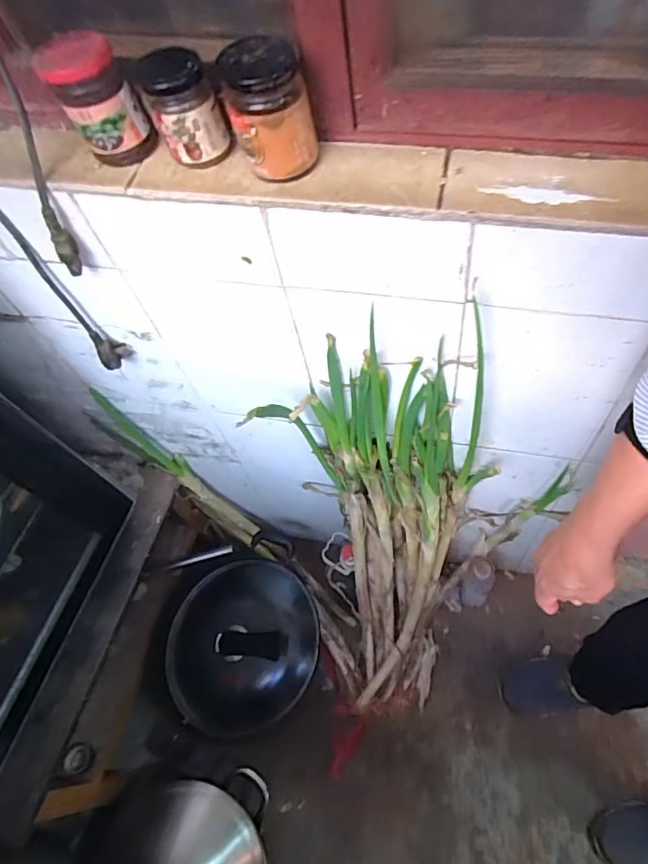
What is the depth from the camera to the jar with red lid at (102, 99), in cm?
46.5
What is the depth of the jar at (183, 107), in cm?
45.9
